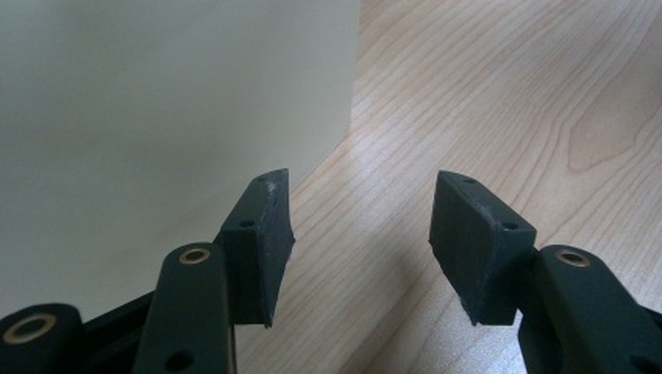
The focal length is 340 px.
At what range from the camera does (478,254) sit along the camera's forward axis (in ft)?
0.249

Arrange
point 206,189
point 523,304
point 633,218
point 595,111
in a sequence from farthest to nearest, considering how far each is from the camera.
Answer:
point 595,111 → point 633,218 → point 206,189 → point 523,304

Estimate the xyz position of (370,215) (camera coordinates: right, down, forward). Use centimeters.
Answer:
(1.5, 1.1, 12.8)

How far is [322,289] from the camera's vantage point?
0.114 metres

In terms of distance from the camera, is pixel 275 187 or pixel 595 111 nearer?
pixel 275 187

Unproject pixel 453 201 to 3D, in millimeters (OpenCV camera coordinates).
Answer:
(32, 4, 87)

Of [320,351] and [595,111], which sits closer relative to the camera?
[320,351]

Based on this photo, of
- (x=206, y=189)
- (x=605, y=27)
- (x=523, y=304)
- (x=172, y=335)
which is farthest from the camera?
(x=605, y=27)

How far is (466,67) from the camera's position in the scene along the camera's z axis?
17.1 cm

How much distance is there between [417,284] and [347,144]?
0.214ft

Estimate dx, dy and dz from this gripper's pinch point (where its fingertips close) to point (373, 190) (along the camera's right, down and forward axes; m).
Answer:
(0.007, -0.006, 0.020)

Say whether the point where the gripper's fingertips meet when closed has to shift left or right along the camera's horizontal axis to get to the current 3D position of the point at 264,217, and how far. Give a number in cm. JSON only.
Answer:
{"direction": "left", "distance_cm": 2.4}

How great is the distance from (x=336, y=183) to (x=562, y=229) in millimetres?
84

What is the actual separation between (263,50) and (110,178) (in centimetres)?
4.3

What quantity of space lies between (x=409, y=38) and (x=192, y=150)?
0.492 ft

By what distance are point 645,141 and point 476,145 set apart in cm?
7.0

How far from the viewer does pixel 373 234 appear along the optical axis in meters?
0.124

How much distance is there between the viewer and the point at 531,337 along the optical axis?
2.63 inches

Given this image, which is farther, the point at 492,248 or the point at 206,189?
the point at 206,189

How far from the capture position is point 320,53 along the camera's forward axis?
10.2 cm

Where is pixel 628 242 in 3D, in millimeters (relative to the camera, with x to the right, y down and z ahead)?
(104, 19, 118)

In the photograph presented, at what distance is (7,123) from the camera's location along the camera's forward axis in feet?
0.157

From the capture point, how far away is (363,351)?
0.338 ft

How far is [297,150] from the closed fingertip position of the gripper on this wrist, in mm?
31

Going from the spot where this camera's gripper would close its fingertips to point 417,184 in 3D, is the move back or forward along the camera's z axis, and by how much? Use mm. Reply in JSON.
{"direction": "forward", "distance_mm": 21}

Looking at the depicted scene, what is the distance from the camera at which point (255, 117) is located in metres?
0.091

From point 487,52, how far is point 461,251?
0.447 ft
